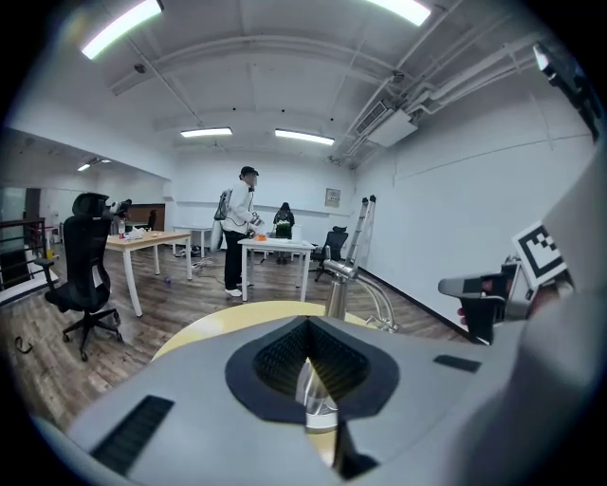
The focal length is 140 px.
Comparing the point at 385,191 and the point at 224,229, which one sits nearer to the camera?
the point at 224,229

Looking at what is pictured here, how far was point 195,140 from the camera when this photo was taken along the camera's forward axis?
3055mm

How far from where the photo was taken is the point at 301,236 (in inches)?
76.18

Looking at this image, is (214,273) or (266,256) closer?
(214,273)

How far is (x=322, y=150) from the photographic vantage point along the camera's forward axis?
3.695 meters

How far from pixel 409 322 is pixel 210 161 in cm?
592.8

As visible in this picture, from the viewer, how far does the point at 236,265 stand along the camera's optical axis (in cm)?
174.4

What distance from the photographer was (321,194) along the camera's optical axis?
4.205m

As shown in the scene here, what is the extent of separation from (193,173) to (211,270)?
10.919 feet

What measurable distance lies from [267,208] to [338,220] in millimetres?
2175

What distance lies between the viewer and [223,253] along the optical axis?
3.791 meters

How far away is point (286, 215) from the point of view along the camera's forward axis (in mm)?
3288

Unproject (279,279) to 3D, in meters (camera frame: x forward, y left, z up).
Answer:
(2.523, 0.465, -0.659)

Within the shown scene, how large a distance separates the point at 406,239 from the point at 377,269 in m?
0.993

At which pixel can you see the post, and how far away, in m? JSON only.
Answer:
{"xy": [339, 290], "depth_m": 0.157}

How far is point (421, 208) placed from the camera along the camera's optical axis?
1.931 meters

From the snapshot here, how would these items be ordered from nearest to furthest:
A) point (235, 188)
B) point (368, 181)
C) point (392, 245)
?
point (235, 188) < point (392, 245) < point (368, 181)

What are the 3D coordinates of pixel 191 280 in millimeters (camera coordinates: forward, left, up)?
(1947, 1869, -613)
